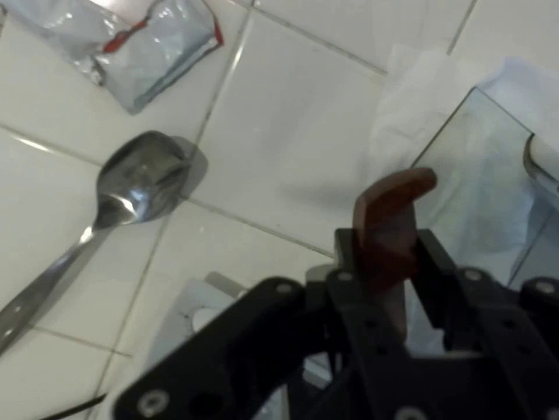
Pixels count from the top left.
Input: So how far away from us is the spot at (524, 240) in this picture?
Output: 25.1 cm
Input: So how far away from us is the spot at (372, 302) in this picture?
Output: 11.1 cm
Input: So how far away from us is the spot at (533, 294) in this picture?
Output: 11.4 cm
Input: So how far away from us is the spot at (137, 300) in this picture?
Output: 27.4 cm
Input: So how far away from us is the spot at (445, 111) in this picture?
Output: 24.6 cm
Input: So how far away from us is the spot at (256, 105) in this picture?
Output: 24.6 cm
Input: Let me know the depth of the spot at (283, 114).
Output: 24.7 cm
Input: How far is the spot at (256, 105) from the spot at (524, 240)?
Output: 18.0 cm
